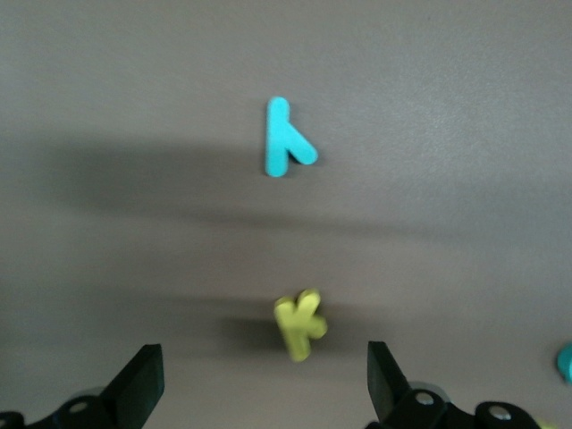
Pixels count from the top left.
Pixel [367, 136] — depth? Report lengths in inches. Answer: It's roughly 6.5 inches from the lens.
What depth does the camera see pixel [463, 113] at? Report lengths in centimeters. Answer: Around 16.4 centimeters.
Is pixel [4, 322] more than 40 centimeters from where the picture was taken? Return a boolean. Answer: False
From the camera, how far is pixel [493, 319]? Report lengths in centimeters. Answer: Depth: 18.6 centimeters.
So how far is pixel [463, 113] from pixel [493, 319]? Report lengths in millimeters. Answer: Approximately 111 millimeters.
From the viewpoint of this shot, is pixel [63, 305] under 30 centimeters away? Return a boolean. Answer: True
